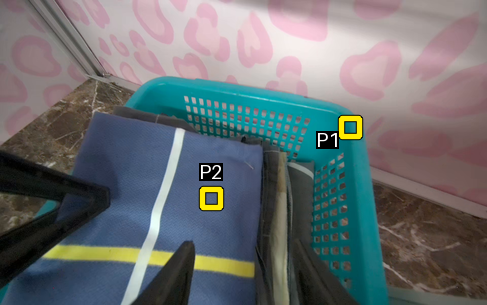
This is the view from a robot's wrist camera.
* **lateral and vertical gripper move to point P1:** Right: 4.4 in and up: 1.2 in.
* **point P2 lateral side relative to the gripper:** Left.
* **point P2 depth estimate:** 6.0 in.
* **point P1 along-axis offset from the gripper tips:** 4.3 in.
